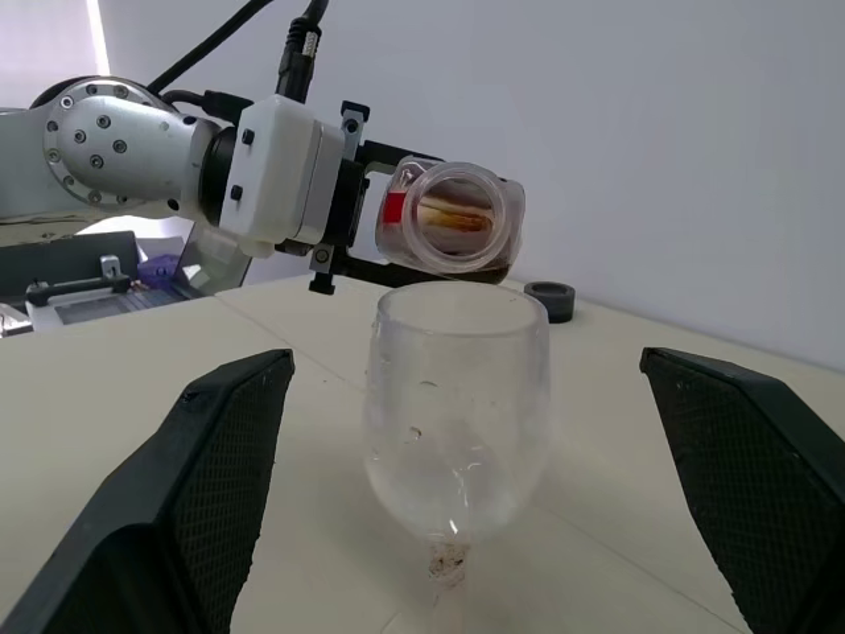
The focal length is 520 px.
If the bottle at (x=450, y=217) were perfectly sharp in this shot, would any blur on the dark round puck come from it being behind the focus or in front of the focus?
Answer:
behind the focus
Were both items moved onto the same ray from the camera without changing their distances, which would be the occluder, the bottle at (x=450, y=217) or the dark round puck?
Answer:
the bottle
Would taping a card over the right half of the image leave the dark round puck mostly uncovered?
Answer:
no
